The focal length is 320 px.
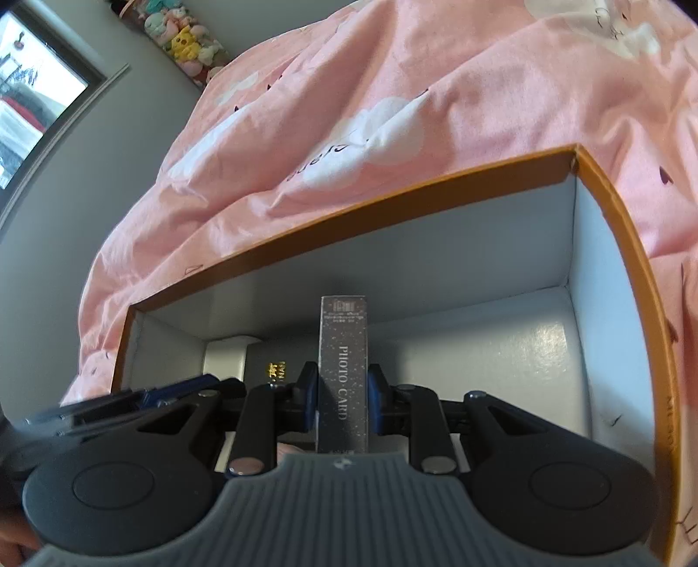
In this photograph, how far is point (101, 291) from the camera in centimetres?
39.6

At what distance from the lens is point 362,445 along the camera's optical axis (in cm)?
11.7

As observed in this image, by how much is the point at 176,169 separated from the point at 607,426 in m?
0.503

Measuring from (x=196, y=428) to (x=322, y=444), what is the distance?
61 mm

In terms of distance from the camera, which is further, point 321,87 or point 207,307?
point 321,87

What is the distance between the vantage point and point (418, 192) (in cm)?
11.4

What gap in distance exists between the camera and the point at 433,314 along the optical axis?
0.689ft

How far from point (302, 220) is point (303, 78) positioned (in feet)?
0.500

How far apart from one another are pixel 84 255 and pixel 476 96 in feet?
4.693

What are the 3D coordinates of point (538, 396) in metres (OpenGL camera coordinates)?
(0.110, -0.058, -0.157)

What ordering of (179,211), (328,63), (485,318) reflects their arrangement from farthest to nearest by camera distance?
(179,211) > (328,63) > (485,318)

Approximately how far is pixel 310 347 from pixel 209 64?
189.6 cm

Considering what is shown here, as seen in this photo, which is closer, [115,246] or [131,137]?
[115,246]

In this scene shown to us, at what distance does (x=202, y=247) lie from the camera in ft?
1.105

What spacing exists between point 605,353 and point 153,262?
17.51 inches

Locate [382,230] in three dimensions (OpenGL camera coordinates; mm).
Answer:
(15, 27, -132)

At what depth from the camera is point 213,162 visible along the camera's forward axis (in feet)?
1.062

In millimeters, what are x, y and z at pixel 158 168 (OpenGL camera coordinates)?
(-924, 625, -1344)

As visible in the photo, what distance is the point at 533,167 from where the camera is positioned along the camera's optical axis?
9.4cm

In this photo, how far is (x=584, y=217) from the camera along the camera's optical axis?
0.336 ft

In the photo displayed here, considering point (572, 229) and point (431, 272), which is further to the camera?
point (431, 272)

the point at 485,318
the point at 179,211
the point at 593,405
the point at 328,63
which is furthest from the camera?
the point at 179,211

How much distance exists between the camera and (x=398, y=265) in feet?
0.510
